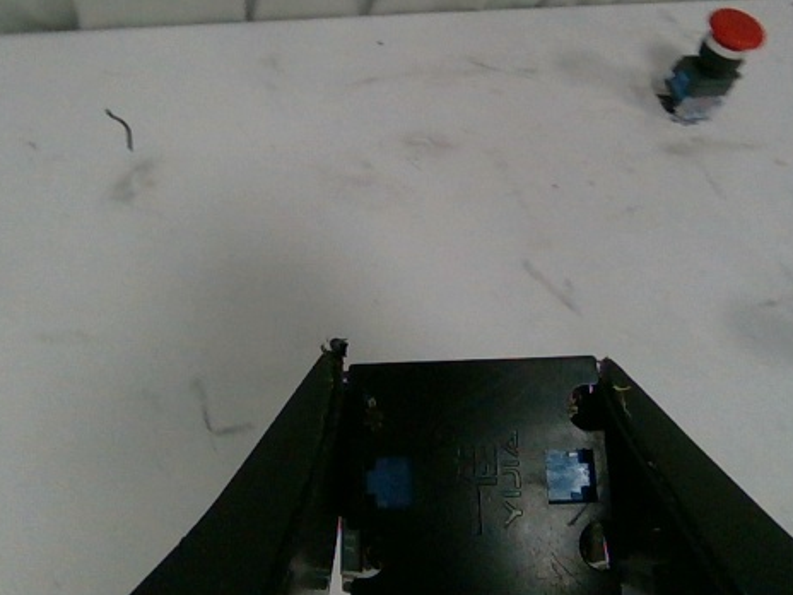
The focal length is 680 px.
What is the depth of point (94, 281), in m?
0.34
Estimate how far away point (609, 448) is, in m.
0.09
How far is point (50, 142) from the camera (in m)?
0.38
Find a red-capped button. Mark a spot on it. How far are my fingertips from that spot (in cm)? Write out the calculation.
Where the fingertips would meet: at (459, 354), depth ≈ 10.2 cm
Red-capped button: at (737, 31), depth ≈ 43.4 cm
Forward = object depth − fingertip depth = 43.4 − 10.2 = 33.2 cm
Right of the fingertips ≈ 20.7 cm
Down from the fingertips ≈ -13.6 cm
Straight-line distance = √(forward² + right² + down²) = √(33.2² + 20.7² + (-13.6)²) = 41.4 cm
